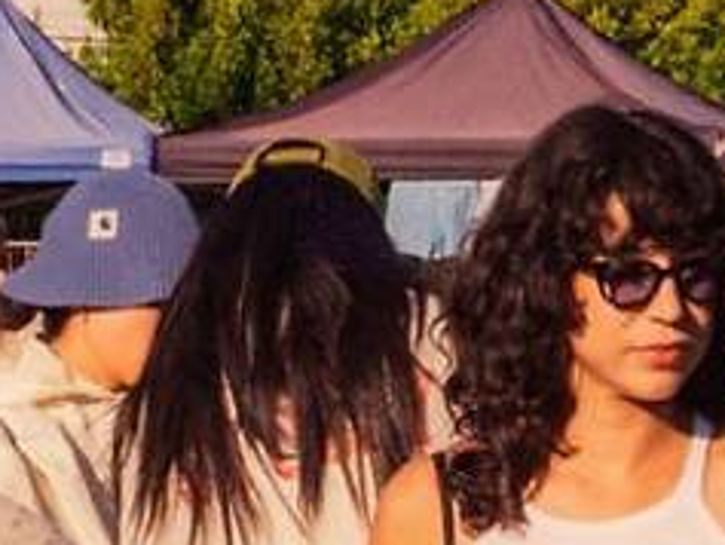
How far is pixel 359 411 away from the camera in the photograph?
15.8 ft

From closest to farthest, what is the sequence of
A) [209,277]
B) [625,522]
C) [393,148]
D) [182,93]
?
[625,522] → [209,277] → [393,148] → [182,93]

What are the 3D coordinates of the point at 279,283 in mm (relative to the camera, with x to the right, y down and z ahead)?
(-104, 14, 4887)

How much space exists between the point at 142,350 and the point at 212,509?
84 centimetres

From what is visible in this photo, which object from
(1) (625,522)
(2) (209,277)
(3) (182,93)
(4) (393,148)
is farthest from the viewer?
(3) (182,93)

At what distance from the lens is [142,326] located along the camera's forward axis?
5.58 m

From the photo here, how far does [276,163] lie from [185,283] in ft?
1.04

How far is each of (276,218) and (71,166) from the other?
602 inches

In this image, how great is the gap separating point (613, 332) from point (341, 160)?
160 cm

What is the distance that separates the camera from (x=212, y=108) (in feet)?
188

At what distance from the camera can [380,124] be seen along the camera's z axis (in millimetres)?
19460

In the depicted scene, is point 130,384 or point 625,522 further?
point 130,384

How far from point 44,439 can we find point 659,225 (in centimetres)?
110

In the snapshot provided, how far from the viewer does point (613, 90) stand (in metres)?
19.3

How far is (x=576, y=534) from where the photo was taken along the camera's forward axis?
4191mm

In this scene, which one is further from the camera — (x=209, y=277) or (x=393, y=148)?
(x=393, y=148)

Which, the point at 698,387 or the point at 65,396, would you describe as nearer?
the point at 698,387

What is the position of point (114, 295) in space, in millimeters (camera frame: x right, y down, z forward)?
(-357, 33, 5587)

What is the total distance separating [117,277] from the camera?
560 centimetres

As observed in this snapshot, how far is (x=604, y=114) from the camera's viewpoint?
4419 mm

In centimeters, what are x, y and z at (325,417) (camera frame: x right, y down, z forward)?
(-5, 18, 481)

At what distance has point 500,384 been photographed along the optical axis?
4372 millimetres

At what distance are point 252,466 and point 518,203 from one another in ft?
1.96
